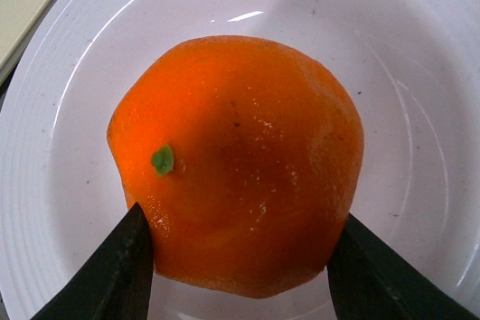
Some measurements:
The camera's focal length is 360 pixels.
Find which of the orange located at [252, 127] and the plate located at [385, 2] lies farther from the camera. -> The plate.
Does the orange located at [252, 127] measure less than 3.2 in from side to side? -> Yes.
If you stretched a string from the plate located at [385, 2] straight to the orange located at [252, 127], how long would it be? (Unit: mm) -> 90 mm.
